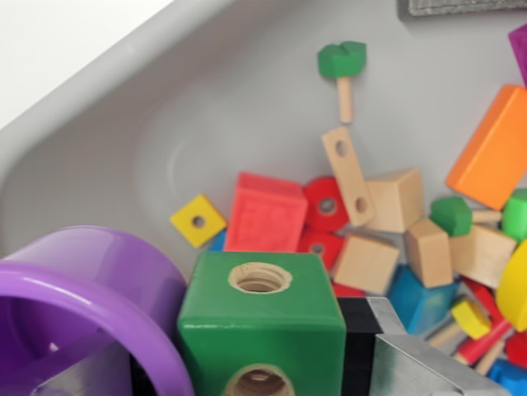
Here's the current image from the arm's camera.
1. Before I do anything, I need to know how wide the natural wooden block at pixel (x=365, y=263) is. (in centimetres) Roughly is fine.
about 5 cm
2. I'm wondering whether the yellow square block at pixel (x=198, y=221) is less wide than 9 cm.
yes
